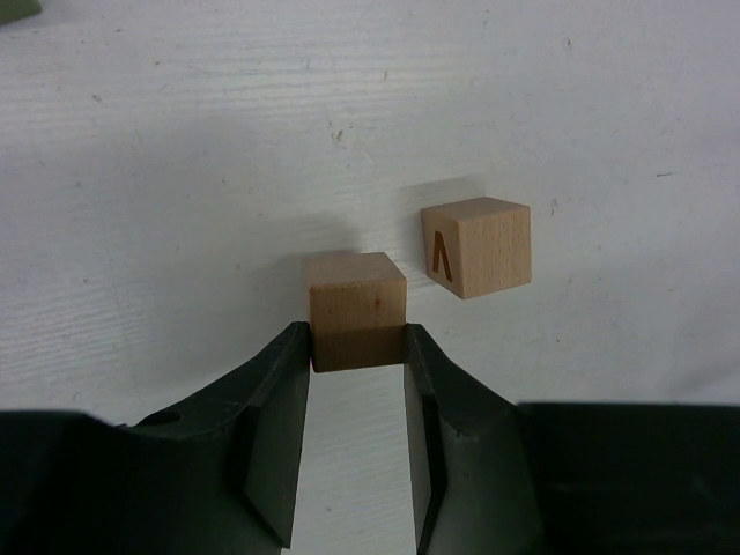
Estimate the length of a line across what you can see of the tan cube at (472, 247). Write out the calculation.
Real size ≈ 3.9 cm
Opposite edges: (426, 252), (530, 242)
Apparent size = √((530 - 426)² + (252 - 242)²) = 104 px
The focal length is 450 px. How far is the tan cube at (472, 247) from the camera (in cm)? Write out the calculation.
Depth = focal length × real size / apparent size = 450 × 3.9 / 104 = 16.9 cm
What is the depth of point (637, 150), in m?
0.202
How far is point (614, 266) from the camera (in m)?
0.217
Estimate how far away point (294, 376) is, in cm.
11.5
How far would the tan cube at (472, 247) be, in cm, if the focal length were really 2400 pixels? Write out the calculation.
Depth = focal length × real size / apparent size = 2400 × 3.9 / 104 = 90.0 cm
